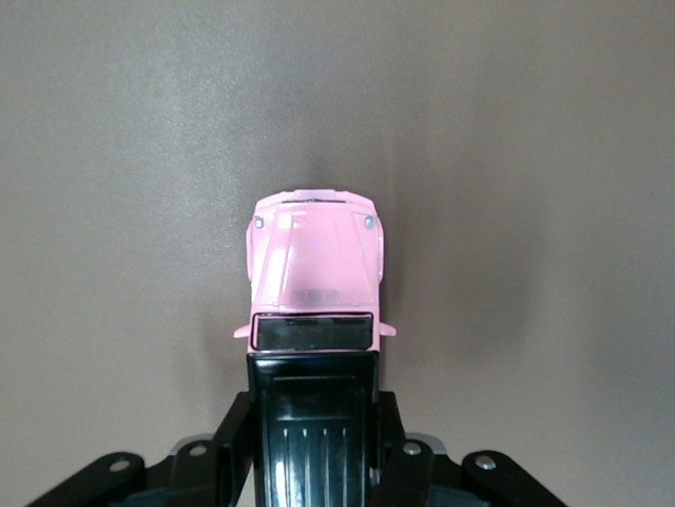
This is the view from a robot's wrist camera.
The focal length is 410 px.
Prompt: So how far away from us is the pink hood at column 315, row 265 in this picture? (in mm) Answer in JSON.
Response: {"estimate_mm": 148}

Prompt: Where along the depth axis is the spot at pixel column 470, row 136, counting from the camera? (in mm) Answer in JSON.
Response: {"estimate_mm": 161}

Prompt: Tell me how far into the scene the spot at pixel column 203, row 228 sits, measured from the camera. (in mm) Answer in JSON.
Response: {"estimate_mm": 160}

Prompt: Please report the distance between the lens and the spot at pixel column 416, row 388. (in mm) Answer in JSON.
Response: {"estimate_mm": 179}

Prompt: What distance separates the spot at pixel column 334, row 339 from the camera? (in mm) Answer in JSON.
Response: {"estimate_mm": 143}

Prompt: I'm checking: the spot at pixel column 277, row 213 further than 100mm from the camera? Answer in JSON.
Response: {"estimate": true}

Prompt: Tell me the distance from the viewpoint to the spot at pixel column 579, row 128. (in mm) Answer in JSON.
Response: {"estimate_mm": 163}

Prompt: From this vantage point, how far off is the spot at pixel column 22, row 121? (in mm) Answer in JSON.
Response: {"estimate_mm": 148}

